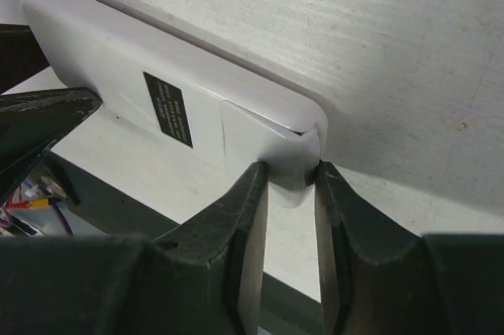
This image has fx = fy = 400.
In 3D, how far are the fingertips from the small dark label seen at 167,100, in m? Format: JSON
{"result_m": 0.053}

